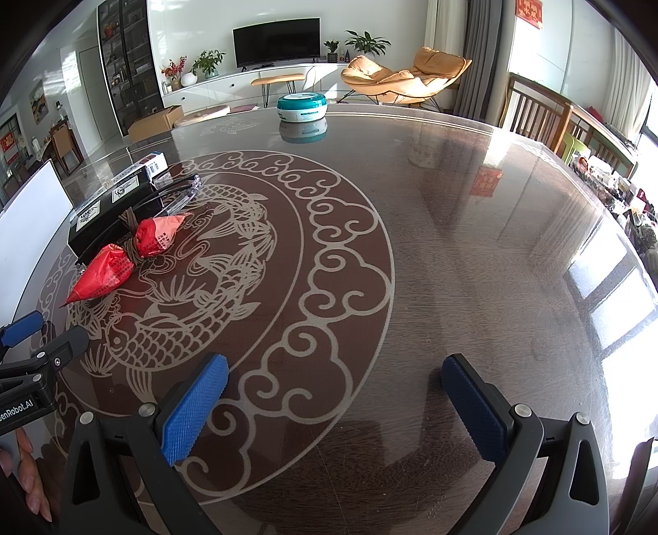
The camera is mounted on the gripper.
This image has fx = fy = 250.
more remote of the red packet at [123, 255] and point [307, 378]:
The red packet at [123, 255].
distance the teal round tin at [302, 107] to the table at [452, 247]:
0.278 m.
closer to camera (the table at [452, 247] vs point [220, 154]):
The table at [452, 247].
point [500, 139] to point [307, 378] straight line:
0.492 m.
